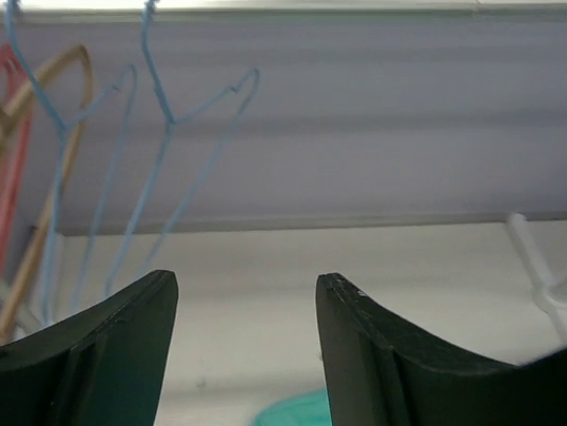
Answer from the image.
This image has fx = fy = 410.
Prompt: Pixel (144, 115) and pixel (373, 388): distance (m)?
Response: 0.614 m

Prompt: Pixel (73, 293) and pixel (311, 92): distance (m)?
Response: 0.516 m

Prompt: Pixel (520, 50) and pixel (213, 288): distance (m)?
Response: 0.597 m

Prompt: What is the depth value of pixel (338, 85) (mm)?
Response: 622 mm

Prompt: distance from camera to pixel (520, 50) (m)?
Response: 0.612 m

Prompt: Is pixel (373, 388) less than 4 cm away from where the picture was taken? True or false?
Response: false

